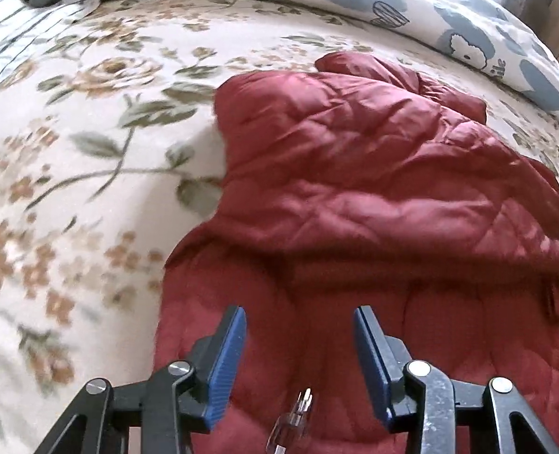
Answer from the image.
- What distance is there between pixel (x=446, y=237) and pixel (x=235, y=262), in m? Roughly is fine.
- 0.13 m.
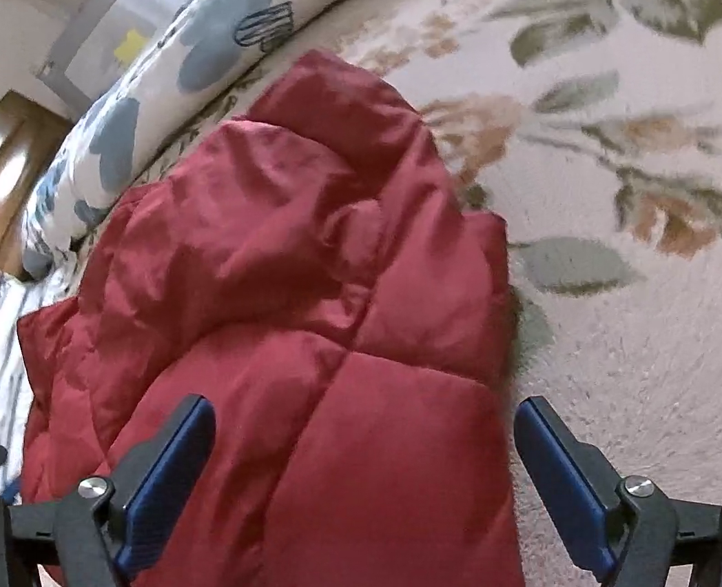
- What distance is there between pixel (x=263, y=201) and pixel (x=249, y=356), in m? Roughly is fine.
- 0.07 m.
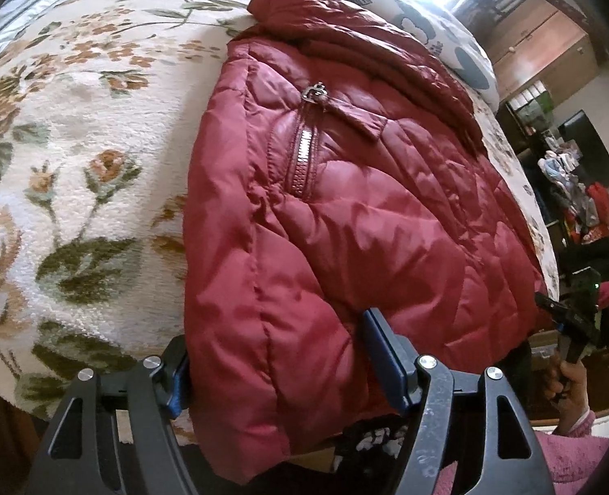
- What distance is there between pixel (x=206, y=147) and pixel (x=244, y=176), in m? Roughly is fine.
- 0.02 m.
